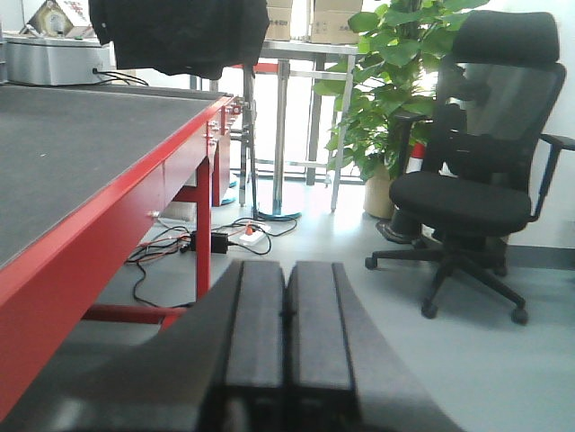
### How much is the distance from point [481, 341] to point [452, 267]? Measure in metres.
0.35

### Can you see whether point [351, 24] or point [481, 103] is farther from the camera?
point [351, 24]

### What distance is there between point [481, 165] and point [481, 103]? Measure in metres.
0.26

